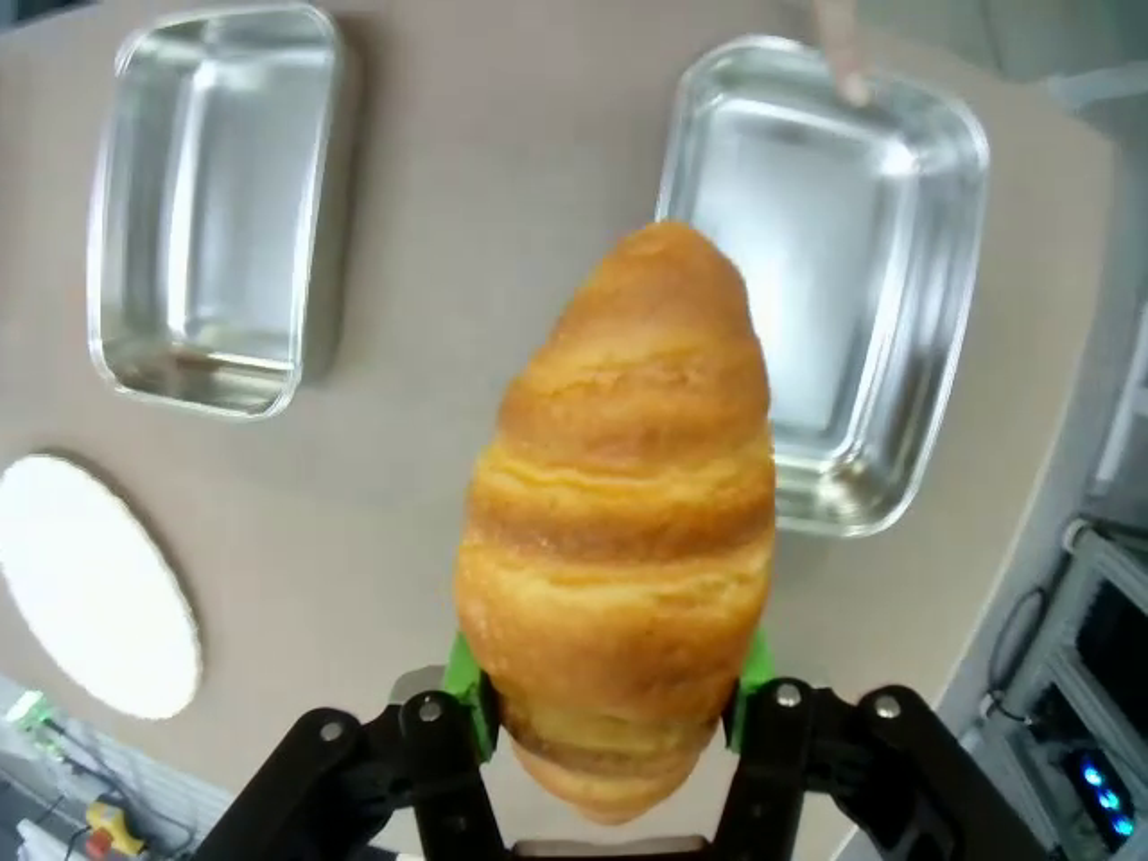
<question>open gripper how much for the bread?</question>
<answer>5.4 centimeters</answer>
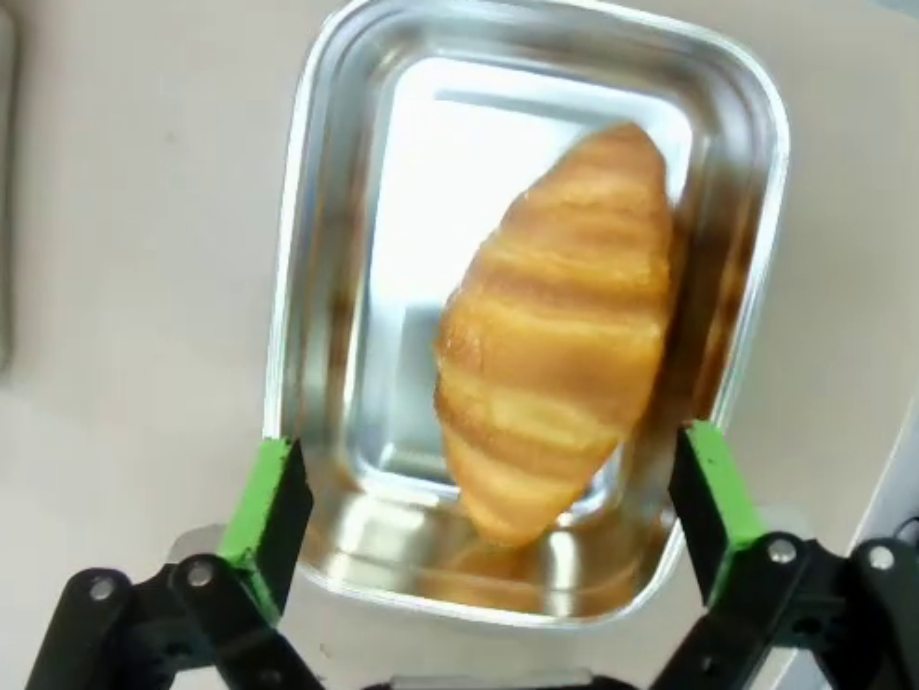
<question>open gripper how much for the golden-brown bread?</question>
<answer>6.6 centimeters</answer>
